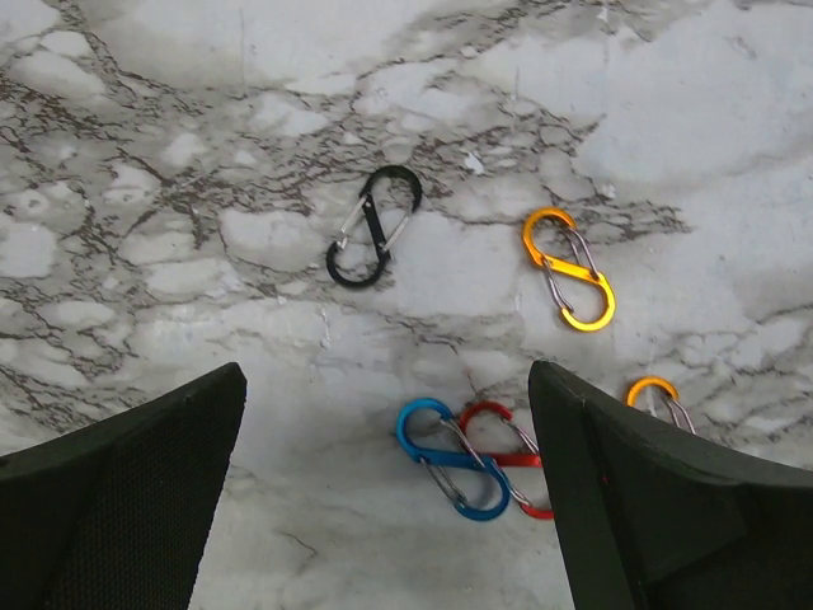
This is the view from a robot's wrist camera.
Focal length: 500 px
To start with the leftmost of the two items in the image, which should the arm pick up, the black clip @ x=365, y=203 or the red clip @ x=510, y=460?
The black clip
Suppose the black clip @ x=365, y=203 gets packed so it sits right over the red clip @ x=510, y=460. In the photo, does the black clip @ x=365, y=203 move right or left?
Right
